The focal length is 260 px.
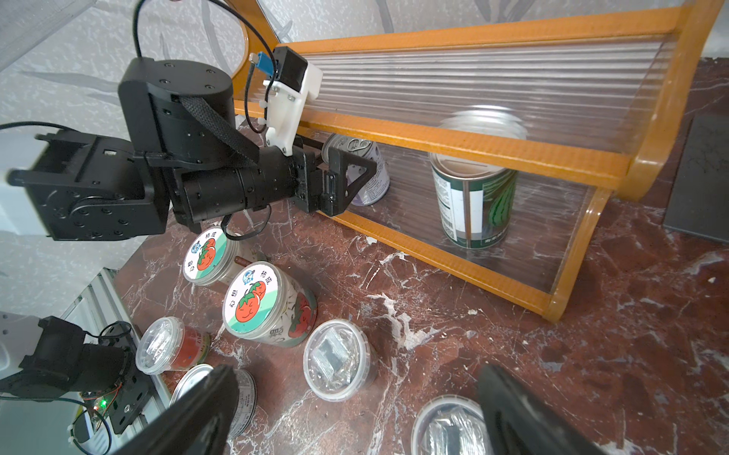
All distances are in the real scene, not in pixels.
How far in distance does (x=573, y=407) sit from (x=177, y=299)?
58.0 cm

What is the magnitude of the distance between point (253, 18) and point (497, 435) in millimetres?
524

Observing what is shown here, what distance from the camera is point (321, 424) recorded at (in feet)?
0.946

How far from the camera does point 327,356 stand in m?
0.261

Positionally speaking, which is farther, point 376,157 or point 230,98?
point 376,157

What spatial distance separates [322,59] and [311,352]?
1.157ft

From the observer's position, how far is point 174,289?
492 mm

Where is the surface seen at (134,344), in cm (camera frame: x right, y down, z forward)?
(-40.0, 19.5, 46.3)

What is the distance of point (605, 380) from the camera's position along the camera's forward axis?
0.721ft

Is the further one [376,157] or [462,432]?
[376,157]

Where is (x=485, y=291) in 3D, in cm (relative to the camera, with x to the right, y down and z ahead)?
(14.4, 6.5, 28.7)

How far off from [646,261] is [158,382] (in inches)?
25.30

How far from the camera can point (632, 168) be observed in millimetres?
136

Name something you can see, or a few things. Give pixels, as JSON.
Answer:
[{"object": "purple-labelled can", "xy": [374, 183]}]

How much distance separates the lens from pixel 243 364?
14.18 inches

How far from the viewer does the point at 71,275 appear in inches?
23.28

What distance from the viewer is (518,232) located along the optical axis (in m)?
0.302
